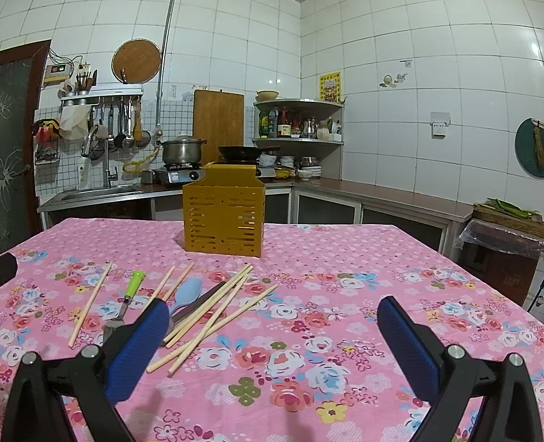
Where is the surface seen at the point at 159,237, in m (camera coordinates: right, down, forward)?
(-0.256, 0.038, 0.534)

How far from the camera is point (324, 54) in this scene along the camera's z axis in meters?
1.928

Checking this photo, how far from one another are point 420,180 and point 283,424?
171.8cm

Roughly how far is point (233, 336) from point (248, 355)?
34 millimetres

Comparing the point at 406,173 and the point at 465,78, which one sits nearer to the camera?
the point at 465,78

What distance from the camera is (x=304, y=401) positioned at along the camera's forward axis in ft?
0.561

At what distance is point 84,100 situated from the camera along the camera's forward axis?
114.8cm

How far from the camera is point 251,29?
5.857 ft

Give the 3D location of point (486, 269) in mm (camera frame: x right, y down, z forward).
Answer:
(1284, 286, 1080)

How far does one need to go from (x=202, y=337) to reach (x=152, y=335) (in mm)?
177

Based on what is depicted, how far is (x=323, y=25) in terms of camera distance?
1842mm

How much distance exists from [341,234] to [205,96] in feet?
5.328

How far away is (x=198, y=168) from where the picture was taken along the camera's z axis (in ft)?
4.671

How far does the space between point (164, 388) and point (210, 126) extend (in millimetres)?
1888

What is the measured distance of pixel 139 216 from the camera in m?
1.223

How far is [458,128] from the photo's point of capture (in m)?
1.185

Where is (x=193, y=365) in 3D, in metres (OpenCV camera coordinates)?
(-0.076, 0.138, 0.205)

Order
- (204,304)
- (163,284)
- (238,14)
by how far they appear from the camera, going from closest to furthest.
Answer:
(204,304) < (163,284) < (238,14)

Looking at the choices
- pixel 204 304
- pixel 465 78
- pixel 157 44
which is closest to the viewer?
pixel 204 304

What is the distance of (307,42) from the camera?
204.8cm

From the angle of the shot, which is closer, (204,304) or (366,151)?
(204,304)

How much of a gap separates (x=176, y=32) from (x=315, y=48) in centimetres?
129.3

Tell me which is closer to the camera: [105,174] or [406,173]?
[105,174]
